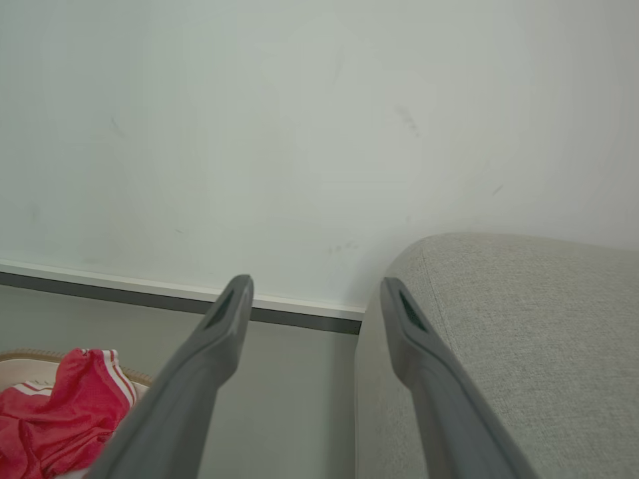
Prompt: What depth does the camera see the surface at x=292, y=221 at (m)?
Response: The surface at x=292, y=221 sits about 0.56 m away.

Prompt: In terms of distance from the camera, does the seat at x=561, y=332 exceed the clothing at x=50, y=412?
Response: no

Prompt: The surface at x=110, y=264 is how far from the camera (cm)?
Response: That's 64 cm.

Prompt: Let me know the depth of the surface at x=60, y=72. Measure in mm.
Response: The surface at x=60, y=72 sits about 463 mm away.

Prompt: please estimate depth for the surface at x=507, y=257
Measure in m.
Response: 0.33 m, roughly.

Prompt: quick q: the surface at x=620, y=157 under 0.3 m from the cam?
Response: no

